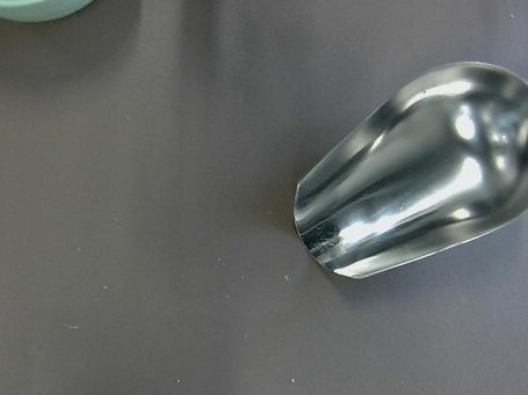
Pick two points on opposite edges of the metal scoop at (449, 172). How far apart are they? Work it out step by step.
Actual span ~ 9.7 cm
Edges: (416, 79), (474, 239)
Apparent span = sqrt((474 - 416)**2 + (239 - 79)**2) = 170 px
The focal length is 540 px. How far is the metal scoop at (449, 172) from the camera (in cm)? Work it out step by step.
Depth = focal length * actual span / apparent span = 540 * 9.7 / 170 = 30.8 cm
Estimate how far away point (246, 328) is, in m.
0.33
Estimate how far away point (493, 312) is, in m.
0.33
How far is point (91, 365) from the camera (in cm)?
33.8
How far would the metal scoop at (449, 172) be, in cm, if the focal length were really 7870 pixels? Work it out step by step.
Depth = focal length * actual span / apparent span = 7870 * 9.7 / 170 = 449.1 cm
